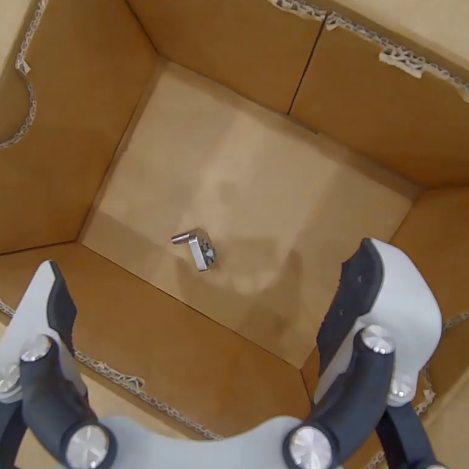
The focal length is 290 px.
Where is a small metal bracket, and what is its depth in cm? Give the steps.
Pixel: (202, 250)
Edges: (184, 232), (213, 263)
Size in the image = sqrt((213 - 184)**2 + (263 - 232)**2) = 42 px
True size ~ 4.2 cm
Depth = focal length * true size / size in the image = 290 * 4.2 / 42 = 29.0 cm
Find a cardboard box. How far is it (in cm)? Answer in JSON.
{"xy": [98, 99], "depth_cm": 23.7}
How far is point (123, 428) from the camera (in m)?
0.06
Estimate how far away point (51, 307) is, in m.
0.10
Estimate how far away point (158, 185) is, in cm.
30.6
